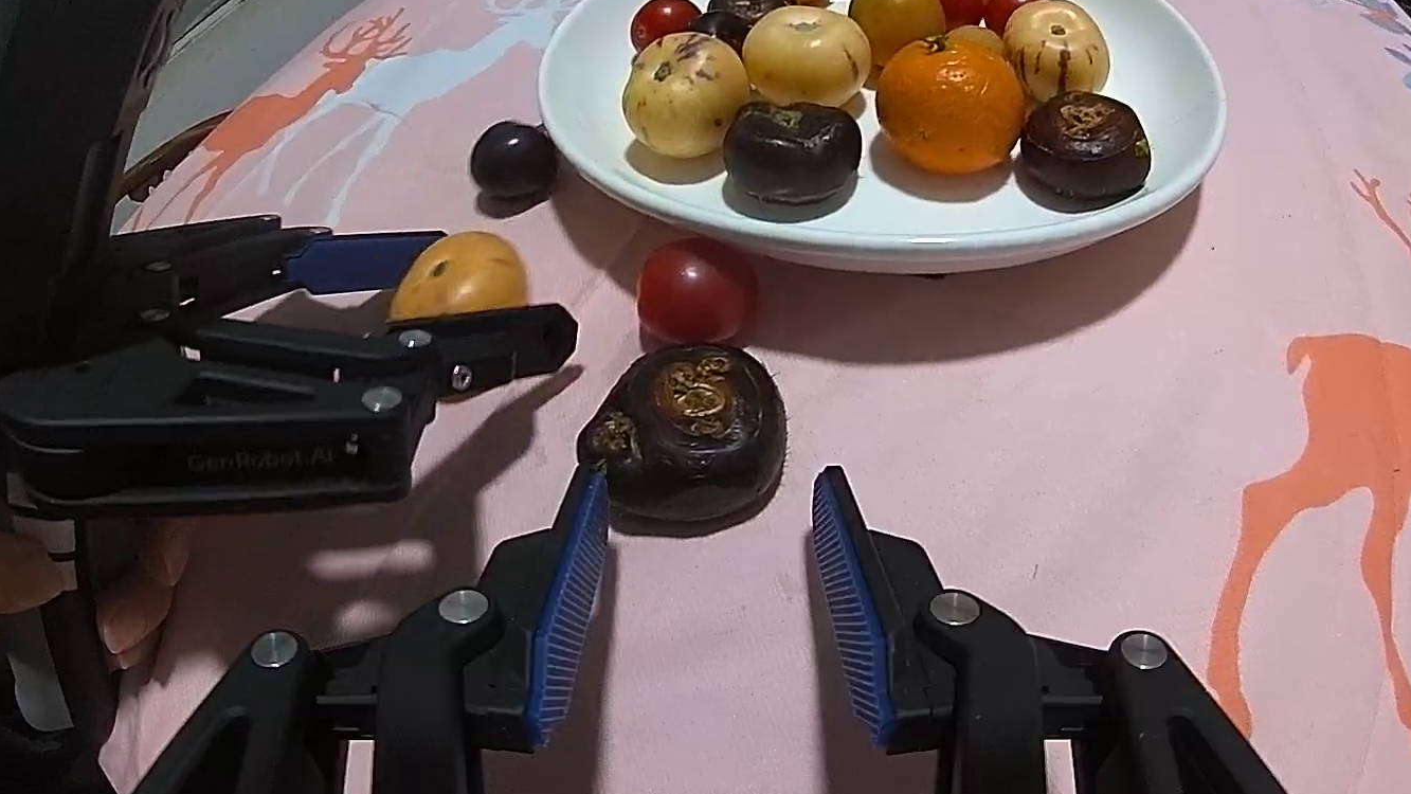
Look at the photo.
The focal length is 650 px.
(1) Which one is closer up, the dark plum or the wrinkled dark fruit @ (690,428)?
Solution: The wrinkled dark fruit
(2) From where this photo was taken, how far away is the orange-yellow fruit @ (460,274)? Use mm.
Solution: 161mm
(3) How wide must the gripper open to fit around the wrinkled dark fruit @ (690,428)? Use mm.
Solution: 45mm
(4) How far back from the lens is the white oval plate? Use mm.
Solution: 136mm
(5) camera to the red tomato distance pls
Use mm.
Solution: 161mm
